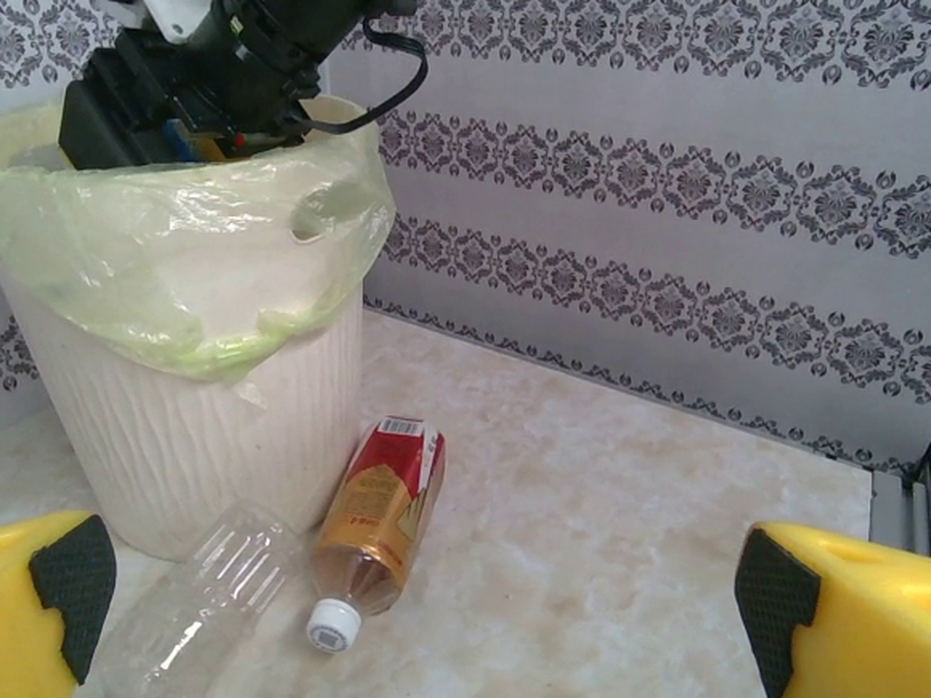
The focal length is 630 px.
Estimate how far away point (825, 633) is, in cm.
7.6
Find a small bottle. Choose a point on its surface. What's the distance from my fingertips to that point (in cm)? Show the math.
Where the fingertips would meet: pixel (424, 548), depth: about 9.4 cm
Small bottle: pixel (368, 544), depth: about 40.3 cm
Forward = object depth - fingertip depth = 40.3 - 9.4 = 30.9 cm
Right of the fingertips: about -3.3 cm
Down from the fingertips: about 11.1 cm
Straight-line distance = sqrt(forward^2 + right^2 + down^2) = sqrt(30.9^2 + (-3.3)^2 + 11.1^2) = 33.0 cm
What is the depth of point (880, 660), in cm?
6.7
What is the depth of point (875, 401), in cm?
59.1
